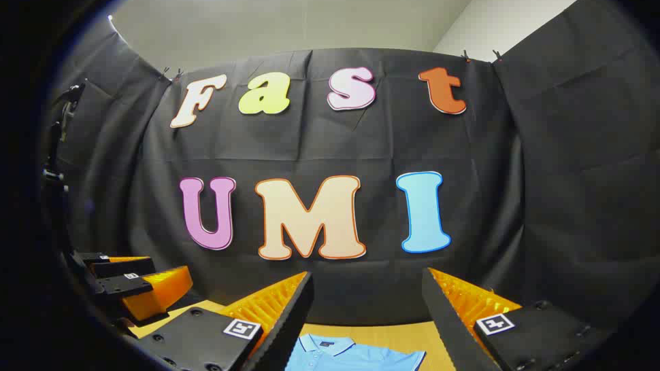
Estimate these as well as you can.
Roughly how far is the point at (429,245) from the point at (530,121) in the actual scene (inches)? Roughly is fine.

about 30 inches

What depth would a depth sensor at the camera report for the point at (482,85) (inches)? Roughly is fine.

about 29 inches

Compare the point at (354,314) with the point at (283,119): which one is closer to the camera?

the point at (354,314)

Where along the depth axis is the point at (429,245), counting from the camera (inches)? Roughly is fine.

about 25 inches

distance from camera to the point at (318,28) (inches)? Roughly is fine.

about 65 inches

